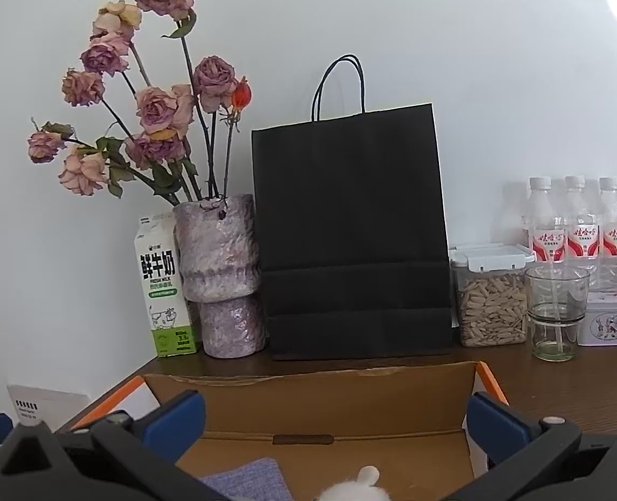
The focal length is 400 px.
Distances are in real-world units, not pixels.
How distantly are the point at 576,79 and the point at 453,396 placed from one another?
541 mm

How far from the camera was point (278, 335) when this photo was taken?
556 mm

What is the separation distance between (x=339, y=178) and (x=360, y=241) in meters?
0.087

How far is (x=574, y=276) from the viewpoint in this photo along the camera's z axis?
0.407 meters

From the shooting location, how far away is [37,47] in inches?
29.19

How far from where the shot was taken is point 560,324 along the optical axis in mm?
415

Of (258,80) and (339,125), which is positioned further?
(258,80)

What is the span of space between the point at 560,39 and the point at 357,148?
0.403 metres

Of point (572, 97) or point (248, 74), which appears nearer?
point (572, 97)

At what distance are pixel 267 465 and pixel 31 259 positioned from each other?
0.857 m

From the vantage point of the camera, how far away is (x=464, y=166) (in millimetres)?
569

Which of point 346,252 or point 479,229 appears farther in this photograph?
point 479,229

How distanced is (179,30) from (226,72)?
8.9 cm

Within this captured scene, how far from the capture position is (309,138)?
1.736 feet

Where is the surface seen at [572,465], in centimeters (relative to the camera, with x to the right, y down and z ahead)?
(5.8, 4.6, 6.5)

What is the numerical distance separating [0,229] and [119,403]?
86.7 centimetres

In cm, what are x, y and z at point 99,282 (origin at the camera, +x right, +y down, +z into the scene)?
(-44.4, 5.6, 77.1)

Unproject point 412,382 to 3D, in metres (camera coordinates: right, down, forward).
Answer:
(0.087, 0.110, 0.317)

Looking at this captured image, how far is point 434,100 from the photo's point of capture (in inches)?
22.25

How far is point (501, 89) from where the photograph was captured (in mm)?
535

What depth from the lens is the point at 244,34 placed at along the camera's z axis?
24.41 inches
